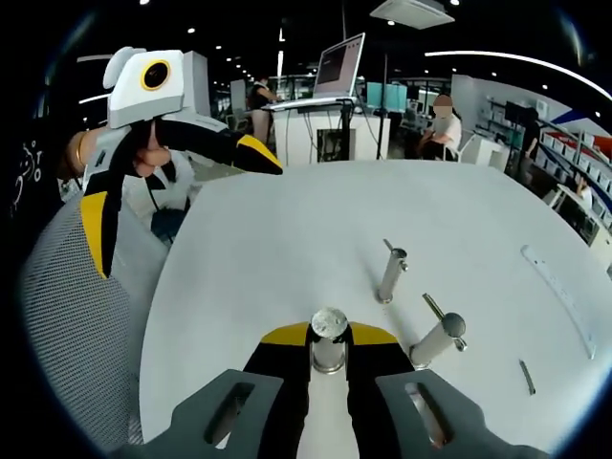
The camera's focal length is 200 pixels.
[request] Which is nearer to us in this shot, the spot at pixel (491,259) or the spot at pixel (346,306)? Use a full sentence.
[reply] From the camera's viewpoint, the closer of the spot at pixel (491,259) and the spot at pixel (346,306) is the spot at pixel (346,306).
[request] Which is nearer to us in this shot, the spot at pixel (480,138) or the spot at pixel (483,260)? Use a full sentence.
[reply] From the camera's viewpoint, the closer of the spot at pixel (480,138) and the spot at pixel (483,260) is the spot at pixel (483,260).
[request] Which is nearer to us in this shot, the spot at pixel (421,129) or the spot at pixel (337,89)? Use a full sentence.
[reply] From the camera's viewpoint, the closer of the spot at pixel (421,129) and the spot at pixel (337,89) is the spot at pixel (337,89).
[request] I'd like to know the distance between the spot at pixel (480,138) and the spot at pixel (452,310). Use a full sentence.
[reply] The direct distance between the spot at pixel (480,138) and the spot at pixel (452,310) works out to 342.7 centimetres.
